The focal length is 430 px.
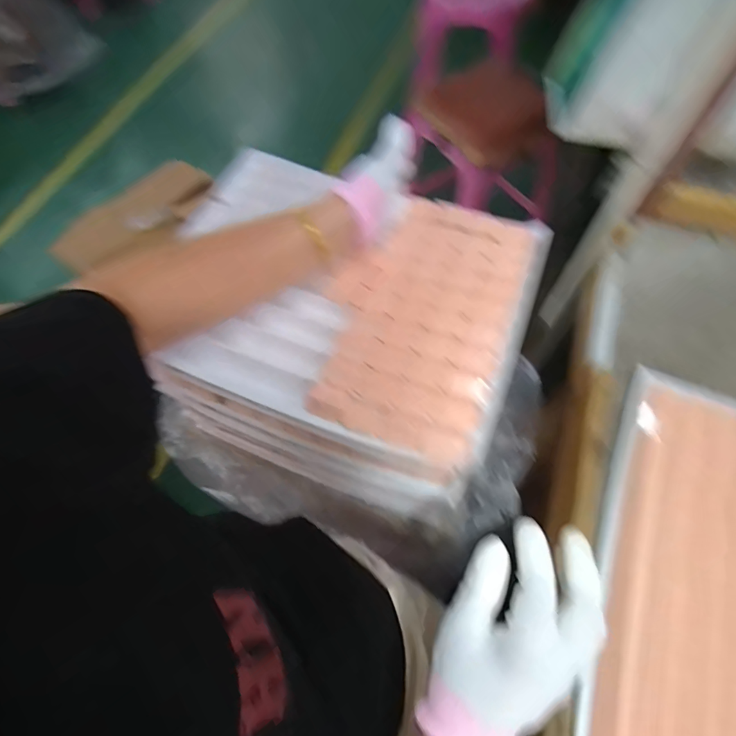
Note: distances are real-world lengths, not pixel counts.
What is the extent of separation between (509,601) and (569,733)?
0.580 feet

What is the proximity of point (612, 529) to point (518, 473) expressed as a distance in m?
0.203

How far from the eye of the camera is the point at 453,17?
1.407 m

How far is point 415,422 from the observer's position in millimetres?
398

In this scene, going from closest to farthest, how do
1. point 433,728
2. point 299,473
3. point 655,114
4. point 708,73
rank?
point 433,728 → point 708,73 → point 655,114 → point 299,473

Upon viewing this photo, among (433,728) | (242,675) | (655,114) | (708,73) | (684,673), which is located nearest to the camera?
(242,675)

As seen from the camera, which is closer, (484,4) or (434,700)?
(434,700)

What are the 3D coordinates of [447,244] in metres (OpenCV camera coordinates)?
(0.088, -0.136, 0.479)

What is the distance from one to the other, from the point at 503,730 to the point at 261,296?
14.37 inches

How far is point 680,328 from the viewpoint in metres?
0.540

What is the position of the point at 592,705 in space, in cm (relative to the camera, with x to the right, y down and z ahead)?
(18.1, 27.2, 34.9)

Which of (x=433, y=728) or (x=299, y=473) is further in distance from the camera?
(x=299, y=473)

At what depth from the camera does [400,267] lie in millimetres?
471

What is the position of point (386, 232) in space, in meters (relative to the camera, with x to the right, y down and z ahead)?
(0.021, -0.152, 0.485)

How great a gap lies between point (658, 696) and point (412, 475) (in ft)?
0.854

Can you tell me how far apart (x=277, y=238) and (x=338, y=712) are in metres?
0.455

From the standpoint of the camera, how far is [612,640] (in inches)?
14.29

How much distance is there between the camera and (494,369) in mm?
418

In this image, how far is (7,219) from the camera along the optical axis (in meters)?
1.825

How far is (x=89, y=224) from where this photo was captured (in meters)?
1.206

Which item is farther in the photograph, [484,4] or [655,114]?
[484,4]

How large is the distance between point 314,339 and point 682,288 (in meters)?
0.455

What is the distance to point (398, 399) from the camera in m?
0.404
